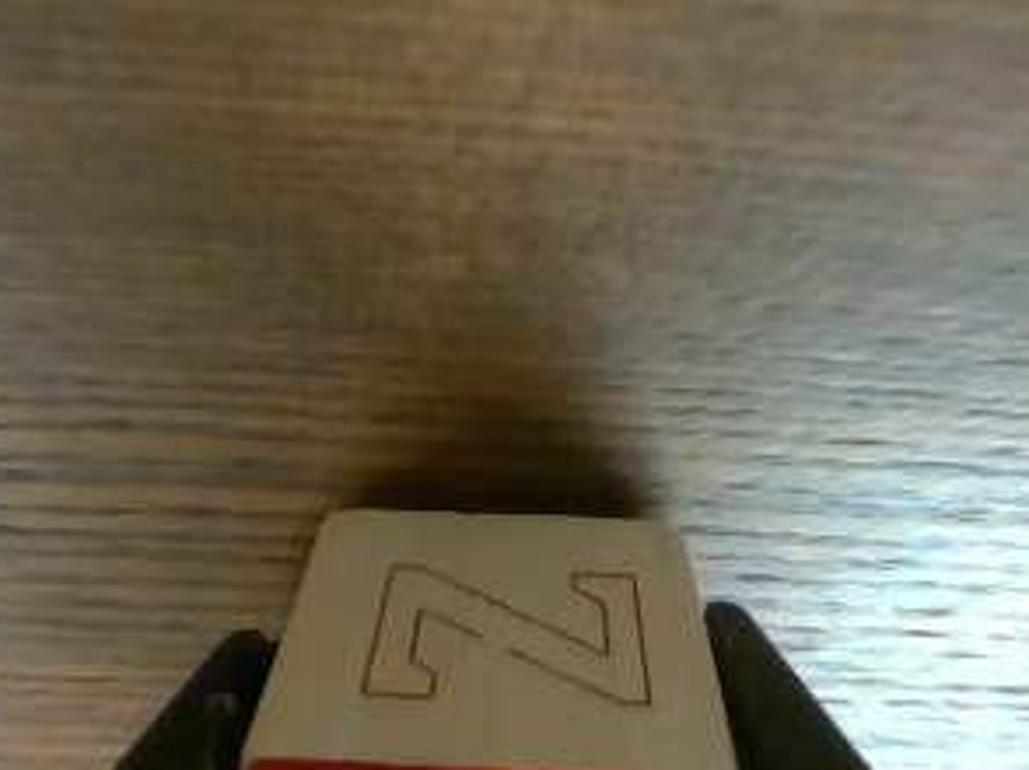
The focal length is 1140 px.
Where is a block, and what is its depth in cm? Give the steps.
Pixel: (491, 747)
Endpoints: (257, 714), (722, 714)
Size in pixels = 722 - 257 = 465 px
Physical size ~ 3.0 cm
Distance from the camera = focal length * physical size / size in pixels = 1140 * 3.0 / 465 = 7.4 cm
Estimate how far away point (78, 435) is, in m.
0.095
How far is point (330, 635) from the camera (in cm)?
8.0
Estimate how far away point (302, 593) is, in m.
0.085
